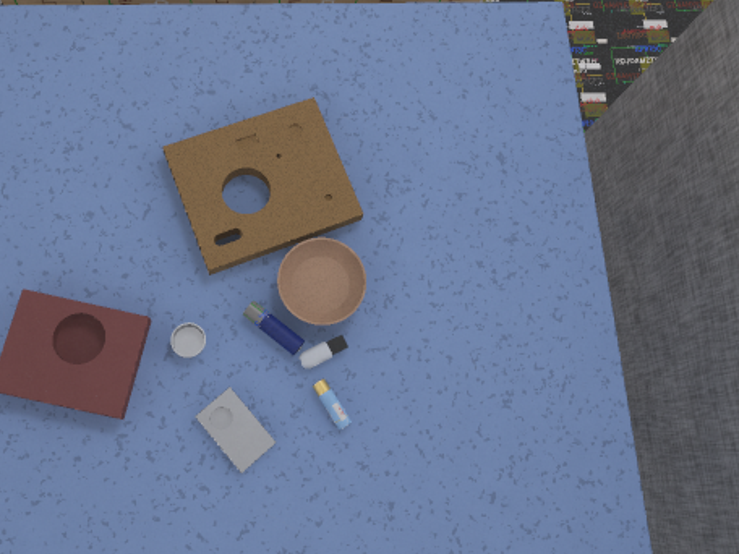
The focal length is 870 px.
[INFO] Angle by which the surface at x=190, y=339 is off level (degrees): 1
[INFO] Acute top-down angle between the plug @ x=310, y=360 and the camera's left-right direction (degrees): 27
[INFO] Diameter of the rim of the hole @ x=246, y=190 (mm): 50
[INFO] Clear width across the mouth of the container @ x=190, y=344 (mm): 30
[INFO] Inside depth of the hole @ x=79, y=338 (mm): 19
